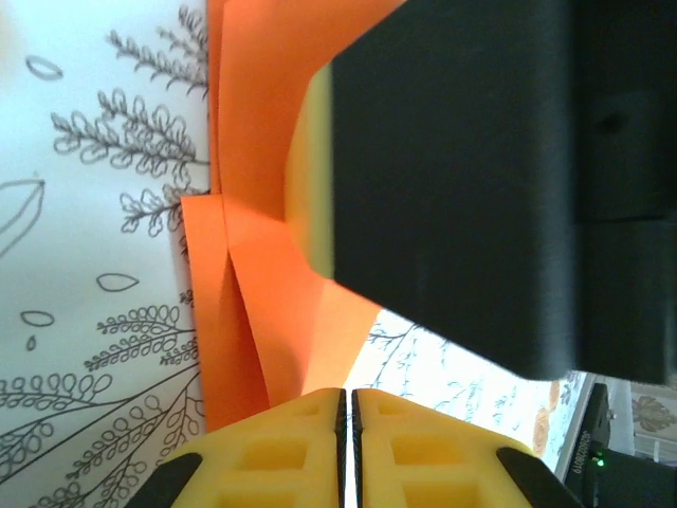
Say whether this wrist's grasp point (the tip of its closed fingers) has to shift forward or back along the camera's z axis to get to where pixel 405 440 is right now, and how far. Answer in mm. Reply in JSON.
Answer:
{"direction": "back", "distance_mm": 24}

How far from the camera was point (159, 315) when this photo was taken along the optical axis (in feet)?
0.27

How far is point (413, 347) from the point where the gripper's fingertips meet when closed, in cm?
6.4

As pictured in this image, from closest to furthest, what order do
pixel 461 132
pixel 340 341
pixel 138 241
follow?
pixel 461 132 → pixel 138 241 → pixel 340 341

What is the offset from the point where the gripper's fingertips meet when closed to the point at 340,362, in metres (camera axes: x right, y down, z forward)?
(-0.002, -0.003, 0.027)

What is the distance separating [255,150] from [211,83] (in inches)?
0.68

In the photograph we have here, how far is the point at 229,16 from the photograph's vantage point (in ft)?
0.30

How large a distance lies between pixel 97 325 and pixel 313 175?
47 mm

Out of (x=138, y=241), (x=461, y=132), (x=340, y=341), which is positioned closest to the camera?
(x=461, y=132)

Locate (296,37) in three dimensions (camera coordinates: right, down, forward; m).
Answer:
(-0.012, -0.056, 0.105)

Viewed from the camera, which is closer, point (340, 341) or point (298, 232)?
point (298, 232)

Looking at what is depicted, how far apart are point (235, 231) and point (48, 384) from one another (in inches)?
1.75

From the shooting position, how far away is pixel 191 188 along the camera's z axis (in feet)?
0.28

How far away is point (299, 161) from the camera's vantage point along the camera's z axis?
7.9cm

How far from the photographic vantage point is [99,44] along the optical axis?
0.238 feet

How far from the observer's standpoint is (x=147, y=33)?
79 millimetres

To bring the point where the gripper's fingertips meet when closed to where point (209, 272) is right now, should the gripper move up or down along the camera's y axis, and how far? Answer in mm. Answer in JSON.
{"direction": "up", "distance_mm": 31}

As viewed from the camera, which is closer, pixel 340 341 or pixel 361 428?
pixel 361 428

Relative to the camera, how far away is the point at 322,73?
6.9 centimetres

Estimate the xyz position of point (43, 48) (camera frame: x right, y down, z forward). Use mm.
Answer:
(-49, -34, 66)

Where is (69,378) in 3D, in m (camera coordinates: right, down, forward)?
(-0.046, 0.021, 0.069)

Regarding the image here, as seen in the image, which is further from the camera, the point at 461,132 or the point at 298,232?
the point at 298,232

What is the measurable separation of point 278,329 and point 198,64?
6.3 cm

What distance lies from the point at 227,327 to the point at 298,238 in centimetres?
2.7

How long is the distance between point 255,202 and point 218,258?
0.63 inches

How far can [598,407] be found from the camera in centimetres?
38.9

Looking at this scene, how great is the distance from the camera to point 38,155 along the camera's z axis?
0.07 metres
